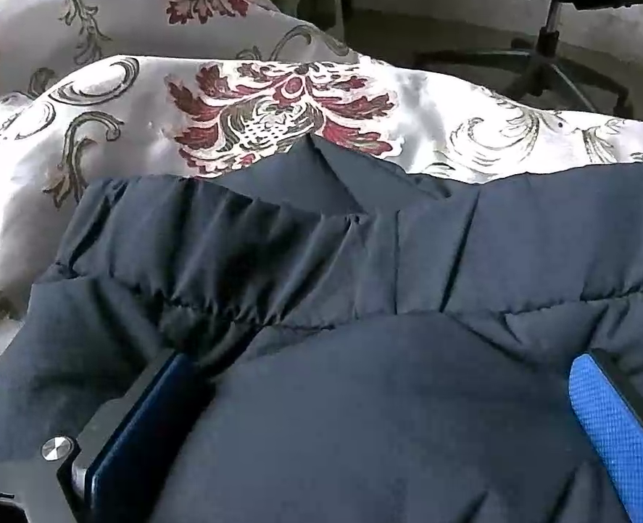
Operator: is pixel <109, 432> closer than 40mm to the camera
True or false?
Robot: False
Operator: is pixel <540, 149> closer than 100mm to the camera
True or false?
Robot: False
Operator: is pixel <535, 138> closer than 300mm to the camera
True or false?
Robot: True
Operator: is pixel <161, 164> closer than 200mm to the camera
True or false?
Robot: False
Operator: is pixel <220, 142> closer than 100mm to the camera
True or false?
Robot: False
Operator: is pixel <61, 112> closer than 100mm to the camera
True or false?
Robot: False
